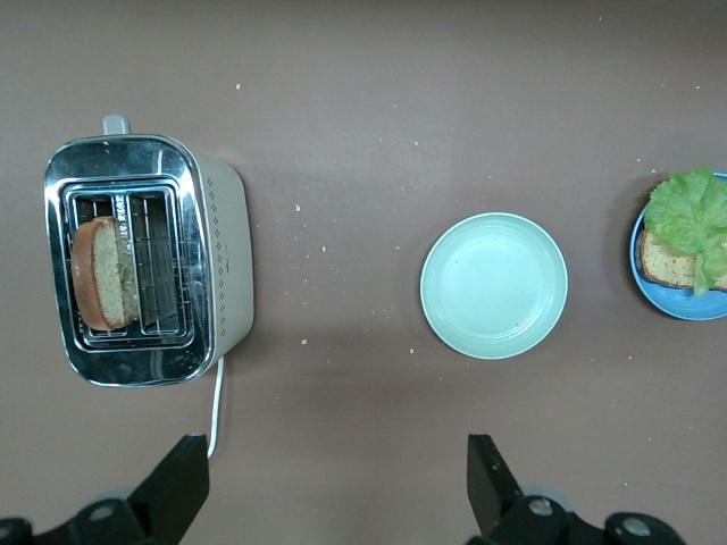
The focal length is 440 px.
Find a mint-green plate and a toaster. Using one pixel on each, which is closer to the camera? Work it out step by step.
Mint-green plate: pixel (493, 288), depth ≈ 60.2 cm
Toaster: pixel (175, 199), depth ≈ 41.4 cm
Comparison: 41.4 < 60.2
Closer to the camera: toaster
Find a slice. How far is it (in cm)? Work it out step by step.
Location: (102, 266)
Opposite edges: (94, 218), (111, 329)
Size in the image = √((111 - 94)² + (329 - 218)²) = 112 px
Real size ≈ 10.1 cm
Distance = focal length · real size / size in the image = 440 · 10.1 / 112 = 39.7 cm
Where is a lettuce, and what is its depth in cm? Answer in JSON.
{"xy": [685, 215], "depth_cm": 56.2}
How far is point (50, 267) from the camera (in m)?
0.60
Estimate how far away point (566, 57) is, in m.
0.58
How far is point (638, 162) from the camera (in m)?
0.59
